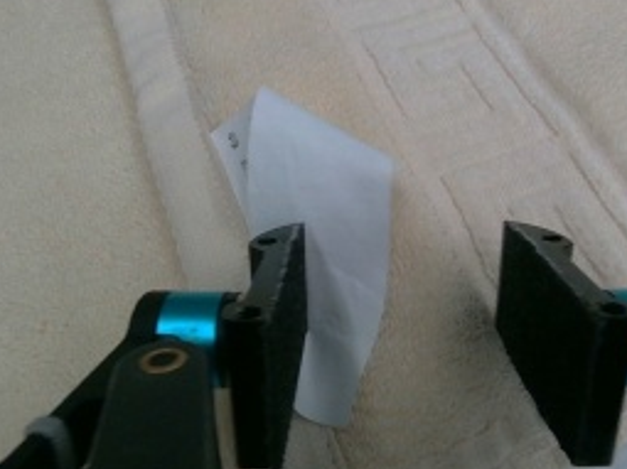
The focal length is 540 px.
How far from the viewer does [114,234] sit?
16.3 cm

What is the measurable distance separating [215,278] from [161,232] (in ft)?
0.084

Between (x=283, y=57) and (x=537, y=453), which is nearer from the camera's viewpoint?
(x=537, y=453)

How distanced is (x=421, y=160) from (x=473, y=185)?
0.018 meters

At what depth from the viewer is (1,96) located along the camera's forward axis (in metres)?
0.193

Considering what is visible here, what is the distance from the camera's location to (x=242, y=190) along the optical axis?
0.164 m

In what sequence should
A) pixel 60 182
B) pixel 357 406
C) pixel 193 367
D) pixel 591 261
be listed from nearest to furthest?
1. pixel 193 367
2. pixel 357 406
3. pixel 591 261
4. pixel 60 182

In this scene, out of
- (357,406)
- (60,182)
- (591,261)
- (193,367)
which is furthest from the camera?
(60,182)

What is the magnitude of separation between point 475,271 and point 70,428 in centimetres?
10.9

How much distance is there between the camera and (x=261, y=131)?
0.155 m

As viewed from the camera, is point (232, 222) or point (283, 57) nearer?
point (232, 222)

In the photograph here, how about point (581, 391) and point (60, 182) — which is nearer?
point (581, 391)

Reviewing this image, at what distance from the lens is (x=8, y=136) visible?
184 mm

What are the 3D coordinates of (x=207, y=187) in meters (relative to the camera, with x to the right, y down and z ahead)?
(-0.032, -0.014, 0.166)

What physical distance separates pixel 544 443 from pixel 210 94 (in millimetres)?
146

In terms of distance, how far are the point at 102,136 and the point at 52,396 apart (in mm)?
85

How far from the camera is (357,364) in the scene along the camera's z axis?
128 millimetres

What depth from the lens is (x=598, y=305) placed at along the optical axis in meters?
0.070

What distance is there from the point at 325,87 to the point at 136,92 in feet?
0.212

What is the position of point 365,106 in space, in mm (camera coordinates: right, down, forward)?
(17, -42, 177)

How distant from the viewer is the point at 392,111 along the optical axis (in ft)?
0.574

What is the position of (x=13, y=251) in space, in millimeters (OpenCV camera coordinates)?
(-88, 5, 163)

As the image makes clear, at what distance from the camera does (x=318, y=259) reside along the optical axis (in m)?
0.146
